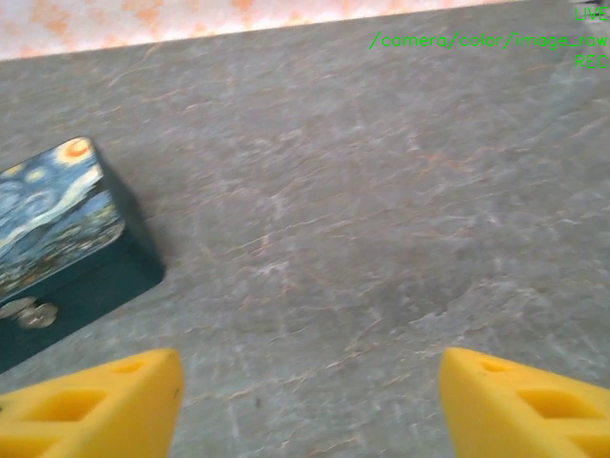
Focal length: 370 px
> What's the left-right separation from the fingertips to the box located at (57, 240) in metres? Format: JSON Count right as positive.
{"right_m": -0.177}
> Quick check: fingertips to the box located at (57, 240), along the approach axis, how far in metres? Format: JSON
{"value_m": 0.161}
